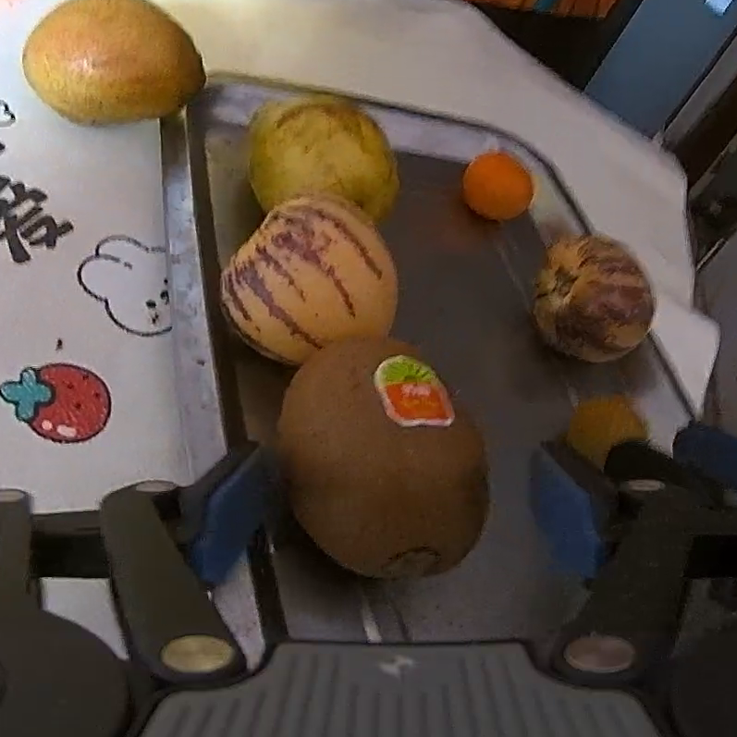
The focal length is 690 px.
Counting the yellow-green fruit seen at (320, 155) and the mango-like fruit seen at (108, 56), how many lie further left in the image than the mango-like fruit seen at (108, 56): none or one?
none
Moving straight from the camera at a steady speed, which of the brown kiwi or the mango-like fruit seen at (108, 56) would be reached sooner?
the brown kiwi
Which border of the image, left or right, is nearer to the mango-like fruit seen at (108, 56)?
left
Suppose a depth sensor read the brown kiwi as exactly as far away as the mango-like fruit seen at (108, 56), and the reading for the mango-like fruit seen at (108, 56) was accurate. Was the reading for the brown kiwi too low or too high?
too high
If the image were flipped vertically, which would be further left, the brown kiwi or the small orange seen at (495, 187)?
the brown kiwi
